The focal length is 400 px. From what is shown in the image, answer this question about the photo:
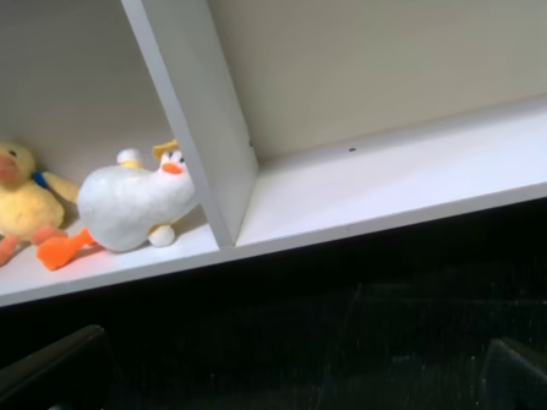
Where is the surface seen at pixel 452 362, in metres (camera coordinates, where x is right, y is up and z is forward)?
(0.127, -0.112, 0.273)

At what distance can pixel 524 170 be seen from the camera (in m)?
0.307

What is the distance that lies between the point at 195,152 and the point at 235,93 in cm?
16.9

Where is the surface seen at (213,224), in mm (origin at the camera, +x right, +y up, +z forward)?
(-46, -15, 319)

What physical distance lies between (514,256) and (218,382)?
27.8cm

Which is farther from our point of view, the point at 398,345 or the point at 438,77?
the point at 438,77

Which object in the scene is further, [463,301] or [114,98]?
[114,98]

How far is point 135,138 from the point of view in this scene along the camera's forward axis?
450mm

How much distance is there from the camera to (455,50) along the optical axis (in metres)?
0.422

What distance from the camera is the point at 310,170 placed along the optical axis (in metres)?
0.421

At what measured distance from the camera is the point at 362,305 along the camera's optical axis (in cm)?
34.7

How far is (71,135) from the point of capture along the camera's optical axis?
0.452 m

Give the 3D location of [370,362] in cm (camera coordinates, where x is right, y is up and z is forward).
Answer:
(7.3, -11.9, 29.5)

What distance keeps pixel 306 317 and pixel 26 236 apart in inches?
12.12

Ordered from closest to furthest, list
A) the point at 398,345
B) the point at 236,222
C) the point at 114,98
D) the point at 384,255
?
the point at 398,345, the point at 236,222, the point at 384,255, the point at 114,98

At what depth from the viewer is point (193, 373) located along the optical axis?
1.118 feet

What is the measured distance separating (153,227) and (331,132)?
0.755 ft

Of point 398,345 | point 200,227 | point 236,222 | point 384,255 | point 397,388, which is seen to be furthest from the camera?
point 384,255

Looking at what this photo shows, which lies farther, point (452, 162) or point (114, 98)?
point (114, 98)

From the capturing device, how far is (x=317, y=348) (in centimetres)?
32.3

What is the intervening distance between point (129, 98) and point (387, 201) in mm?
287

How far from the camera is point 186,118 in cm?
28.9

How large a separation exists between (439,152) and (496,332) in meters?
0.176
